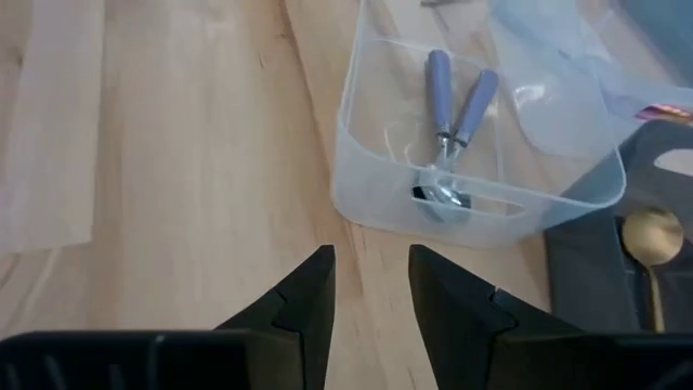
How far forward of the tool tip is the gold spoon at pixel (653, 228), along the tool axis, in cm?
About 11.5 cm.
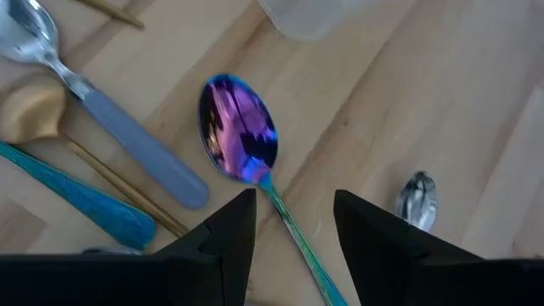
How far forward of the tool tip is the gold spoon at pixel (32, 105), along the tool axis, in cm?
About 4.1 cm.
